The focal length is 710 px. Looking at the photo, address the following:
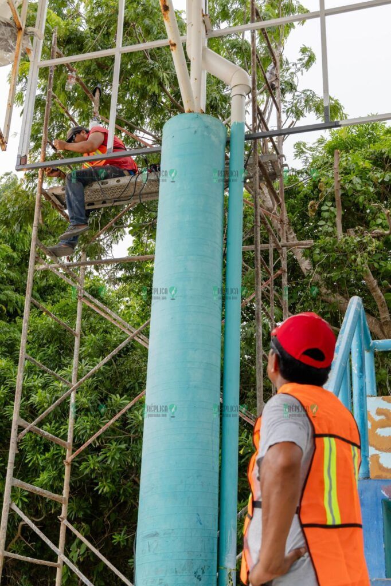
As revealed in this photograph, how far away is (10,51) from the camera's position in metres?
6.27

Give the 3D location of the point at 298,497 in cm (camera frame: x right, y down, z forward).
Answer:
(29, 58, 201)

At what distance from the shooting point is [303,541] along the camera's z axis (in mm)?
2023

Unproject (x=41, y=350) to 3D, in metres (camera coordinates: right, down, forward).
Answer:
(-2.69, 1.01, 12.43)

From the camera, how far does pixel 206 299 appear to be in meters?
4.27

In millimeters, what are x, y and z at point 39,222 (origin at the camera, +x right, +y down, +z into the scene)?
(-1671, -757, 7609)

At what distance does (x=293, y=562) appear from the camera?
200cm

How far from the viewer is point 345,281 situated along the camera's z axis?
1155 centimetres

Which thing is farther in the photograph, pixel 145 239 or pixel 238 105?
pixel 145 239

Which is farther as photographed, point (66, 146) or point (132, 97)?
point (132, 97)

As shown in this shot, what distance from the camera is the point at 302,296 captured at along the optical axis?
1189 centimetres

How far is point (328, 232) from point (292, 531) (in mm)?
10017

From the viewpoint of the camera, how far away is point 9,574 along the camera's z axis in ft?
37.8

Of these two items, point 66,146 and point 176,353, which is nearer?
point 176,353

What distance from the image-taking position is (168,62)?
37.9 feet

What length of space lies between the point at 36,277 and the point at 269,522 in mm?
13065

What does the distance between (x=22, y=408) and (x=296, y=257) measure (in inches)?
205

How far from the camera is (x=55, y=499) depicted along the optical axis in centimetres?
766

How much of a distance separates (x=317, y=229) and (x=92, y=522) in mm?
6115

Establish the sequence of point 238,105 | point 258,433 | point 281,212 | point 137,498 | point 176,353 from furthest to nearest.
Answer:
point 137,498
point 281,212
point 238,105
point 176,353
point 258,433

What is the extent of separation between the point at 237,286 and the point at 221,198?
590mm

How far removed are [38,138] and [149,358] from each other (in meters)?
8.85

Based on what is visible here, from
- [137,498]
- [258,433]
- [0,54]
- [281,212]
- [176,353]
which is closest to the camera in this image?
[258,433]
